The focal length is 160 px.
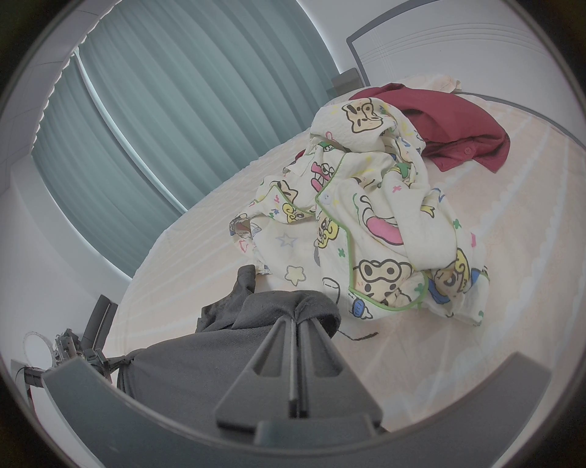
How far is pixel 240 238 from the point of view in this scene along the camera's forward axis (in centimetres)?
22.7

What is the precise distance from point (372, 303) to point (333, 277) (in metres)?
0.038

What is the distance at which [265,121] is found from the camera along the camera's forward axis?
1.061 meters

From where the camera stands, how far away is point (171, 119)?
868mm

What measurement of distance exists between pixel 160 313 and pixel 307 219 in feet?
1.328

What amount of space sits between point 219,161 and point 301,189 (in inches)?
50.09

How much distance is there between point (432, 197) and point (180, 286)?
46.6 centimetres

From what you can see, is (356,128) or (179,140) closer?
(356,128)

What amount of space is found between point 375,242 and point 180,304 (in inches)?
14.12

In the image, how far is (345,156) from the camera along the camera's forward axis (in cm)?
15.6

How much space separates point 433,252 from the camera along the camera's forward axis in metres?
0.078

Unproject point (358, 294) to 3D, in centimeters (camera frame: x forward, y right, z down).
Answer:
(10.4, 4.7, 4.3)

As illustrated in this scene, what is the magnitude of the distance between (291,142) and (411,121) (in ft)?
2.510

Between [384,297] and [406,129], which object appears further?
[406,129]

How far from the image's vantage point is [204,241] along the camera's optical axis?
42.0 centimetres

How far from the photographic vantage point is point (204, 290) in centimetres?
25.6

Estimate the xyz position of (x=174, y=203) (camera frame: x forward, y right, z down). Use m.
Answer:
(1.252, -1.105, -0.286)

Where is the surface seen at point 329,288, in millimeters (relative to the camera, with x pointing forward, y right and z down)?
(127, 31, 46)

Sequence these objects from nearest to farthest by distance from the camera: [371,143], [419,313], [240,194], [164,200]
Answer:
[419,313] < [371,143] < [240,194] < [164,200]

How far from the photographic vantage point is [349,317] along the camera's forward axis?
0.123 metres

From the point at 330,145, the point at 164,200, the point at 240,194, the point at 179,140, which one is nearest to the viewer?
the point at 330,145

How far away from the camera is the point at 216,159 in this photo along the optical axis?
3.749ft

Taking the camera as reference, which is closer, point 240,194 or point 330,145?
point 330,145
